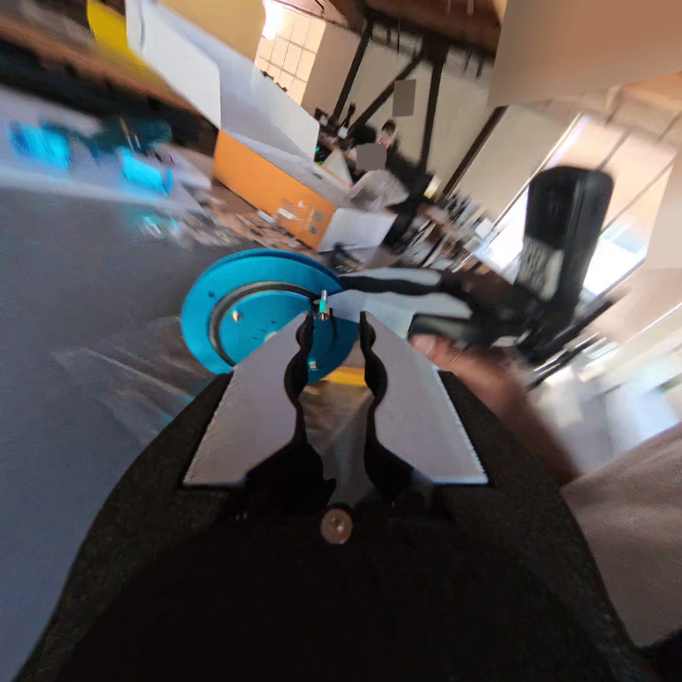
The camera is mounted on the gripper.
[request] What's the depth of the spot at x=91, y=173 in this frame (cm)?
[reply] 36.6 cm
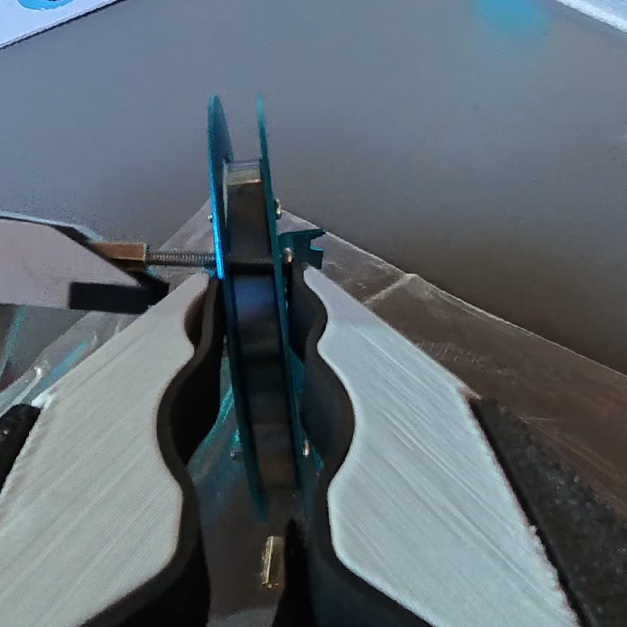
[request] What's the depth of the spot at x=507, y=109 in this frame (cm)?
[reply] 34.9 cm
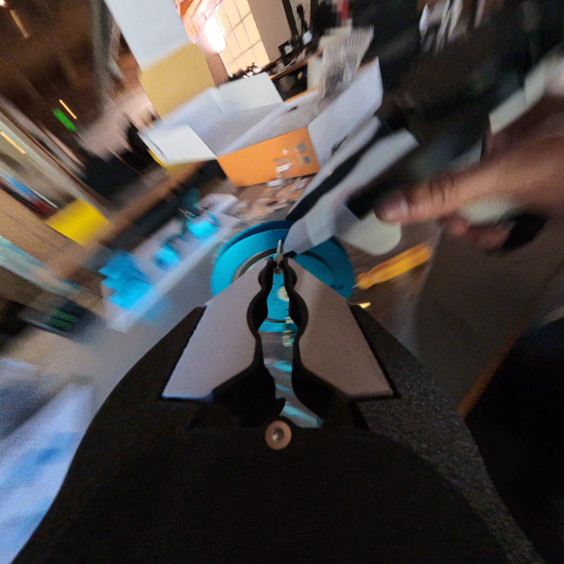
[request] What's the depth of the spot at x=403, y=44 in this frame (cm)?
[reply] 166.6 cm
